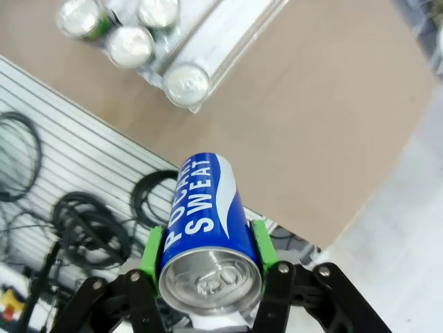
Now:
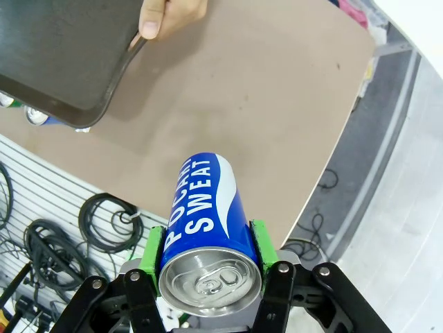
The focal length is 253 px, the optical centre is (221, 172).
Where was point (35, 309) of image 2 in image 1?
[54, 288]
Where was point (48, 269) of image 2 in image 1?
[81, 247]
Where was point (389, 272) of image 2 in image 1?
[375, 263]
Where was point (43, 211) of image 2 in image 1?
[82, 182]
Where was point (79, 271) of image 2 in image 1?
[119, 250]
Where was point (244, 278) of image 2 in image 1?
moved
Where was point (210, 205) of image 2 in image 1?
moved
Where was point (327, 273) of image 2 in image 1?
on the gripper
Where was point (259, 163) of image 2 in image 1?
[343, 168]
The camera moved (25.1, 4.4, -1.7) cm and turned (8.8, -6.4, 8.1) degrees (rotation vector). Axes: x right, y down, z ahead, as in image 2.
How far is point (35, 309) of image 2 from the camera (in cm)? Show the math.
Same point in image 1: (54, 288)
Lens distortion: too large to triangulate
Depth by eye: about 59.5 cm
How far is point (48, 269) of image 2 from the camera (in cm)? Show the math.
Same point in image 1: (81, 247)
Lens distortion: too large to triangulate
Depth by eye: about 59.6 cm
